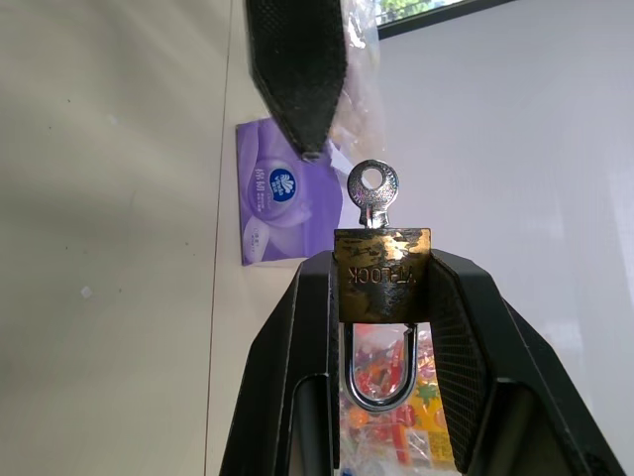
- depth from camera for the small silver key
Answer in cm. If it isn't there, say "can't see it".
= 10.0
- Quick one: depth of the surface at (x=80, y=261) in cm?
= 19.2
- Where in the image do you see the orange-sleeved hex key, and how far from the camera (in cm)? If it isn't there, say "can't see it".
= can't see it
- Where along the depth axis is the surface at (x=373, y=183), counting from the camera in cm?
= 10.1
